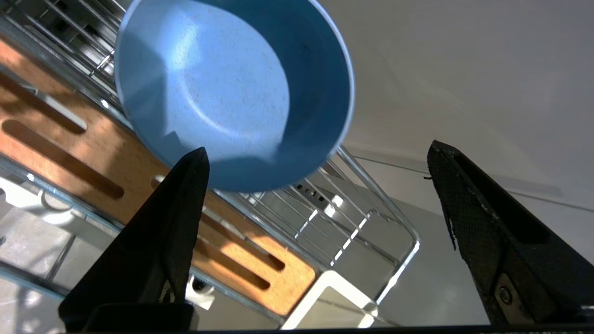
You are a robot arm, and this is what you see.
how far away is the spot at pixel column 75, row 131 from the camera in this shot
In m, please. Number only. 0.152
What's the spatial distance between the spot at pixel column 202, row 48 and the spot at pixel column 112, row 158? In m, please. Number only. 0.078
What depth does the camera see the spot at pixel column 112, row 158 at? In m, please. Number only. 0.159
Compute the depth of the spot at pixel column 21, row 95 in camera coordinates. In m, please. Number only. 0.143
